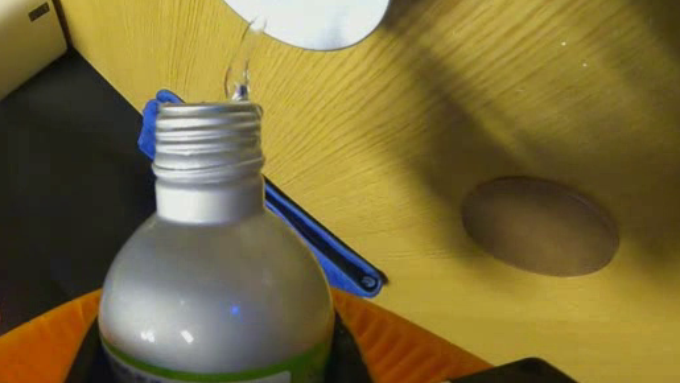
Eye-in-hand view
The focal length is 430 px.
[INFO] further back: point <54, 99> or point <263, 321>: Point <54, 99>
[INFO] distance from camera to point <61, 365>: 78 mm
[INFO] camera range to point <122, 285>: 87 mm
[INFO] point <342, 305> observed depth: 132 mm
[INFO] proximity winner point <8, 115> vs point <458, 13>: Point <458, 13>
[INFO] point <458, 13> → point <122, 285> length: 154 mm
